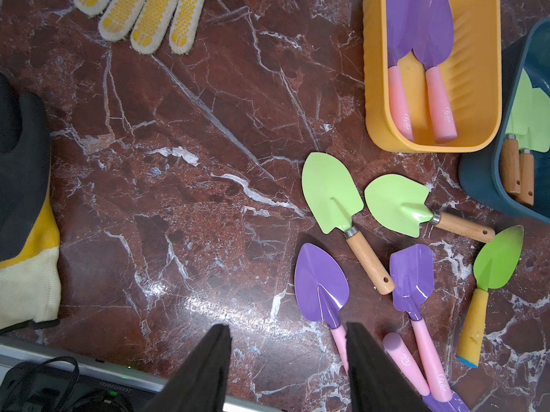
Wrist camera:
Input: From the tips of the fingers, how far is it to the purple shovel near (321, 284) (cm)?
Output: About 22 cm
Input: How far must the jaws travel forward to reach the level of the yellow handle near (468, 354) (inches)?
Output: About 5 in
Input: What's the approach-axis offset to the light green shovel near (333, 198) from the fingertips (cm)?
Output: About 22 cm
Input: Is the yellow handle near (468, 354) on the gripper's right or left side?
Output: Right
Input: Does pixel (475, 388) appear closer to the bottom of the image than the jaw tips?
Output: Yes
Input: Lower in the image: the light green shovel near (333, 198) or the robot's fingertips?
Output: The robot's fingertips
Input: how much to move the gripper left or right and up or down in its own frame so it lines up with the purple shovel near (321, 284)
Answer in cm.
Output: Right 5 cm and down 13 cm
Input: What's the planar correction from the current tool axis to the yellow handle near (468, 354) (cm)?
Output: Right 25 cm and down 22 cm
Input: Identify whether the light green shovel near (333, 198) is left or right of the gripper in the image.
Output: Right
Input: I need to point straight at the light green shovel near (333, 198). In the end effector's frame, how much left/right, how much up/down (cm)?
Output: Right 6 cm and down 4 cm
